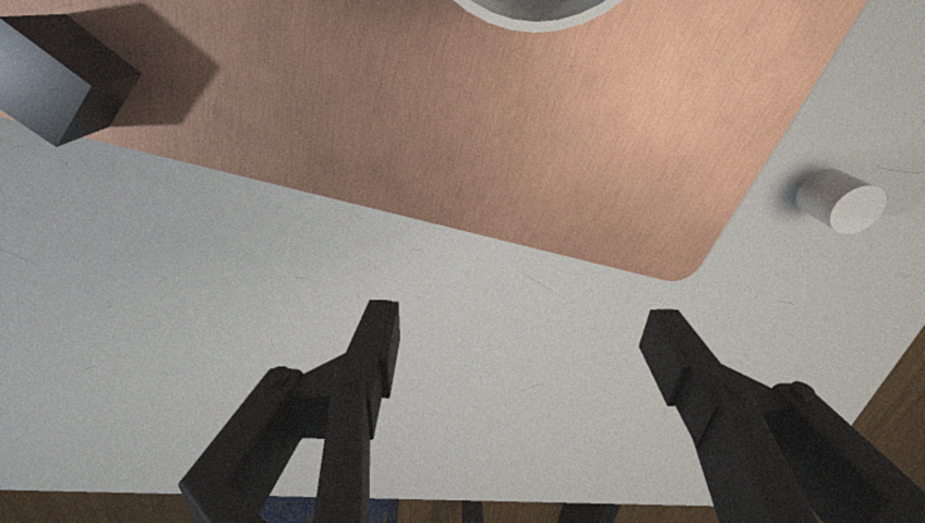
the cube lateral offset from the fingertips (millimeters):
left by 179
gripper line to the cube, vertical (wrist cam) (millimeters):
up by 52
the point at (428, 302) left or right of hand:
left
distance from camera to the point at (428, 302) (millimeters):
288
